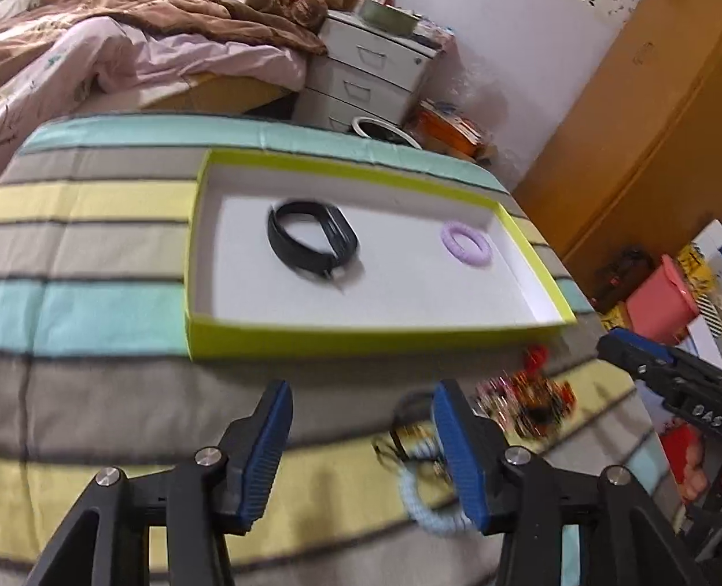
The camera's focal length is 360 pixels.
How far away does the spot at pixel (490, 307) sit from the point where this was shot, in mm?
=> 277
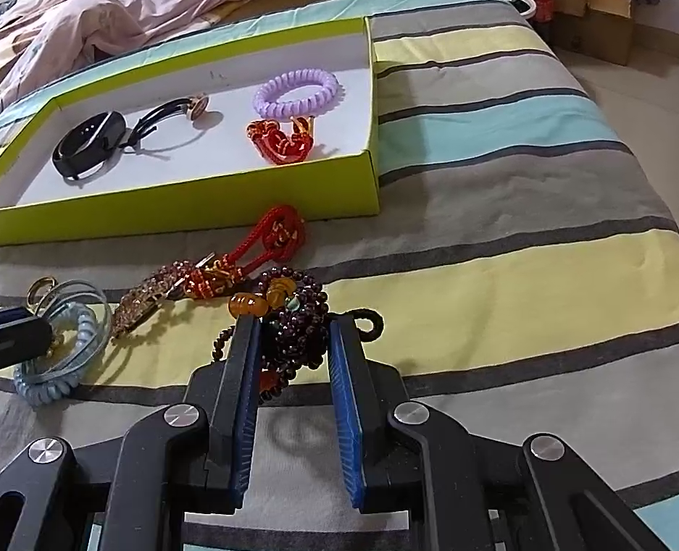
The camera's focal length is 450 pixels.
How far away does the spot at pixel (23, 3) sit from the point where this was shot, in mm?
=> 1737
